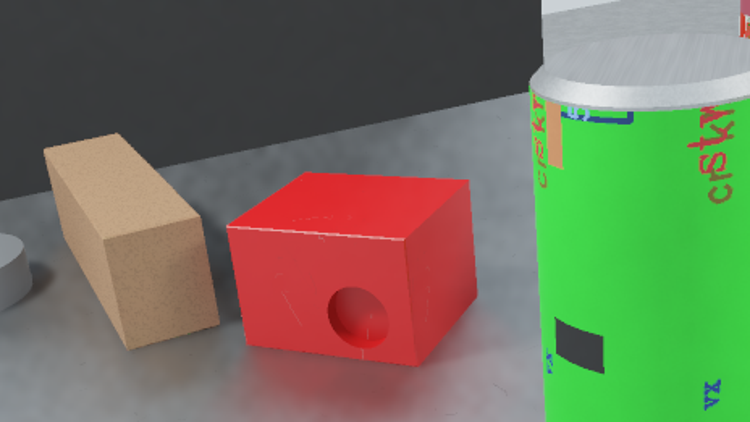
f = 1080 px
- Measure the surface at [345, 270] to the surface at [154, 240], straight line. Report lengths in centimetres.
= 8.3
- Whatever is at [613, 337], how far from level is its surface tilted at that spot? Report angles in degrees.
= 90
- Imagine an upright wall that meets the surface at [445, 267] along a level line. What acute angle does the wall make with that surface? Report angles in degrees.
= 0
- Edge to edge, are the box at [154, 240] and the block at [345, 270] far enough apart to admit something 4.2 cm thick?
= No.
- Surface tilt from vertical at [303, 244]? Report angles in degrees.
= 0
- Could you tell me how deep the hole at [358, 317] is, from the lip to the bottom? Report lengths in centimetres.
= 0.6
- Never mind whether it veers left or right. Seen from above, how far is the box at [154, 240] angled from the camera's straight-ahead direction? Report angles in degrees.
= 22
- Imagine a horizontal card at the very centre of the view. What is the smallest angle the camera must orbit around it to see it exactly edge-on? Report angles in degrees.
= 20
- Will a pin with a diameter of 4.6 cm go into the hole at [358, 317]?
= No.
